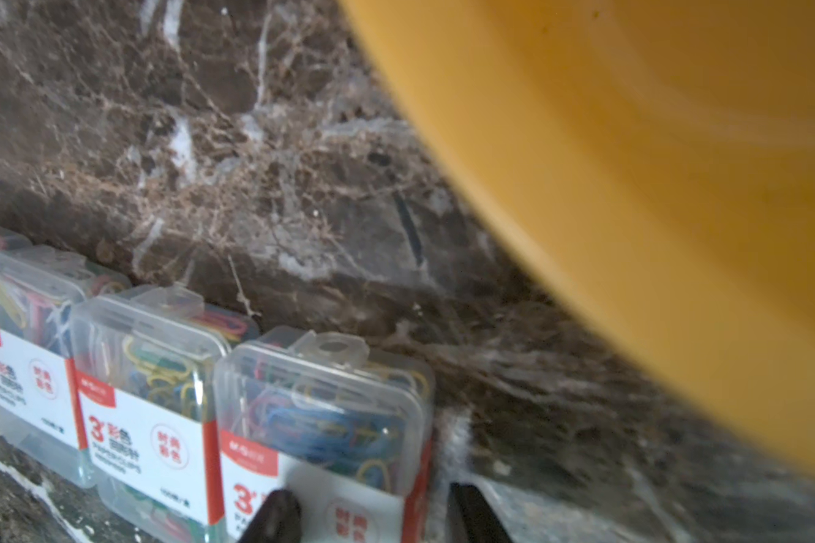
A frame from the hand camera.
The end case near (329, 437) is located 20 millimetres from the end effector's fingertips.
